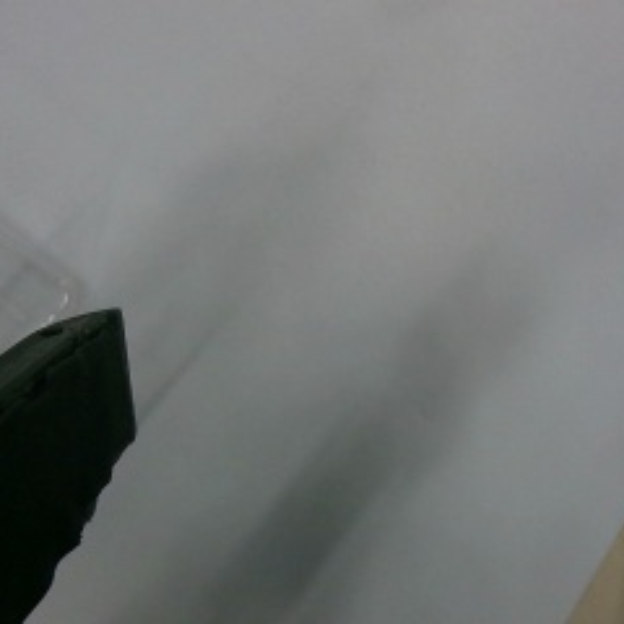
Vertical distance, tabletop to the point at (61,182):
0.0 cm
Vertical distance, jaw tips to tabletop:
7.5 cm
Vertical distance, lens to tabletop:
18.6 cm
